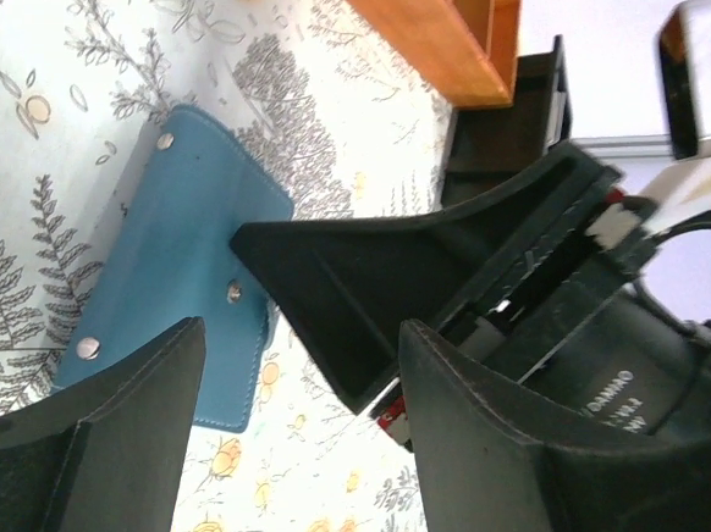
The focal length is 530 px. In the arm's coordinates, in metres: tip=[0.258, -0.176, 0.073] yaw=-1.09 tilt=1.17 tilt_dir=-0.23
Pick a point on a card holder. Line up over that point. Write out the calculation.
Card holder: pixel (172, 277)
Where the gripper would land: (174, 310)
Gap right in the image ≈ -0.001 m
Gap up in the image ≈ 0.012 m
Image right, in the arm's axes = (cos(yaw), sin(yaw)) = (cos(-1.09), sin(-1.09)) = (0.462, -0.887)
Image up, in the arm's axes = (-sin(yaw), cos(yaw)) = (0.887, 0.462)
Move = gap right * image right + gap up * image up = -0.001 * (0.462, -0.887) + 0.012 * (0.887, 0.462) = (0.010, 0.006) m
Target = tip + move = (0.258, -0.176) + (0.010, 0.006) = (0.268, -0.170) m
Distance to move = sqrt(0.010^2 + 0.006^2) = 0.012 m
Lined up already (within 0.02 m)? 0.012 < 0.02, so yes
